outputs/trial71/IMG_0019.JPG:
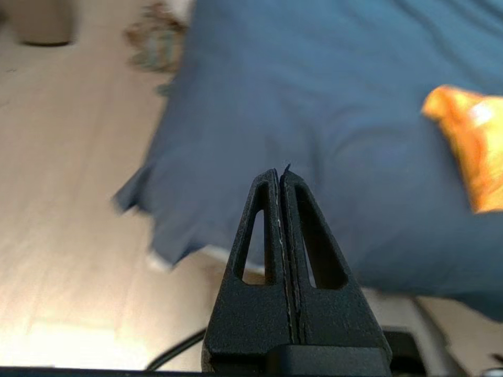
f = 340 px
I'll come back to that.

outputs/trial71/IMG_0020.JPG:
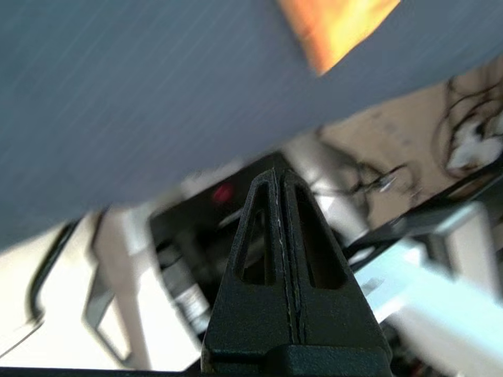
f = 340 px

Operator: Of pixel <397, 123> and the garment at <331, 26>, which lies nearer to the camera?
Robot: The garment at <331, 26>.
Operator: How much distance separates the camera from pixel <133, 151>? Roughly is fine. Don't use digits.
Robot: One hundred eighty-five millimetres.
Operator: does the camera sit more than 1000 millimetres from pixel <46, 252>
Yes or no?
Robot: No.
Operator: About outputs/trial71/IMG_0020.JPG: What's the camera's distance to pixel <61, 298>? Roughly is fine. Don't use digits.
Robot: Seven hundred eighty-four millimetres.
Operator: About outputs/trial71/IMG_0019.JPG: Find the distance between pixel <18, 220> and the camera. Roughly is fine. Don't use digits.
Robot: Seven hundred ninety millimetres.
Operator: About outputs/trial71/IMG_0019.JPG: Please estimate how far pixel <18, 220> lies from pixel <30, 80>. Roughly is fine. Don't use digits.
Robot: Three hundred seventy-five millimetres.
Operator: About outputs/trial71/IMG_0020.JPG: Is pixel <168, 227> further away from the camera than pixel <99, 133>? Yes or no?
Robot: Yes.
